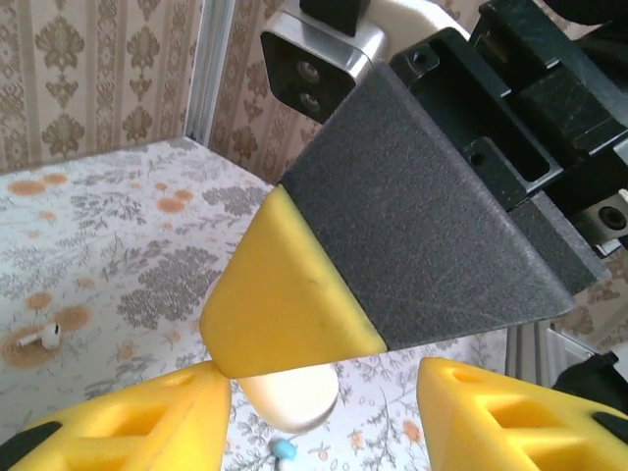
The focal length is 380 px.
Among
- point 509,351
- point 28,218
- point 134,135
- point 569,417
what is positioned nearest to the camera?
point 569,417

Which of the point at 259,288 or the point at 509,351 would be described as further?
the point at 509,351

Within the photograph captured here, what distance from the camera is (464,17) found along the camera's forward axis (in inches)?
21.00

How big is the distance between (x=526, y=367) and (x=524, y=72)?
1.874 ft

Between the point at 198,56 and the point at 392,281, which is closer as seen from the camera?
the point at 392,281

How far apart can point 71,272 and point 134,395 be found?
1.374 ft

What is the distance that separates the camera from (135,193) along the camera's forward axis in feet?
1.893

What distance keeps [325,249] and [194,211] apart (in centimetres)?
55.6

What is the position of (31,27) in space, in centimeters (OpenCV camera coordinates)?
(-37.0, -27.0, 49.2)

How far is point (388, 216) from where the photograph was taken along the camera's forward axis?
0.222ft

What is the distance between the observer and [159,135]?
0.782m

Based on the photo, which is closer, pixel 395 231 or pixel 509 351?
pixel 395 231

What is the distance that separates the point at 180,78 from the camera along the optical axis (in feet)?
2.457

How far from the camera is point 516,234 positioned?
0.216 ft

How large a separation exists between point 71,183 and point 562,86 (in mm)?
617

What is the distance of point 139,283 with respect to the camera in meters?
0.439

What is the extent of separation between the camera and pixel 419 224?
6.7 centimetres

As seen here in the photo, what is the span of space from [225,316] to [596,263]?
75 millimetres

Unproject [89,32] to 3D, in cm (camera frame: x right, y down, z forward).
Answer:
(-33.4, -29.9, 55.6)

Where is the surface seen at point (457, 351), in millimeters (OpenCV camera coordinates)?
(192, 159, 522)

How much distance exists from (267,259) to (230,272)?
11 millimetres

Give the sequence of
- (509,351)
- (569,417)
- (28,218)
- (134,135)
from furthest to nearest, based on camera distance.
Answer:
(134,135)
(509,351)
(28,218)
(569,417)

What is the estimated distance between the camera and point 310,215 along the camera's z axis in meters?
0.068
